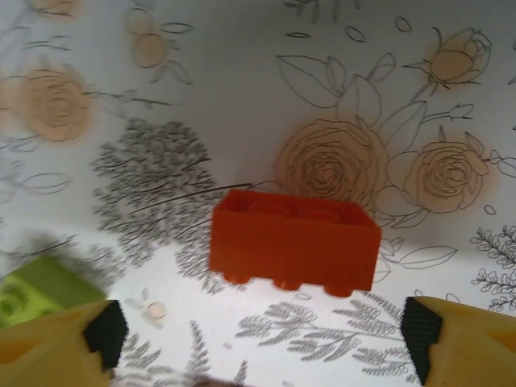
Query: How long is a straight line from the fingertips to the orange-red brick located at (293, 240) (cm)? Just the number.
Result: 2.5
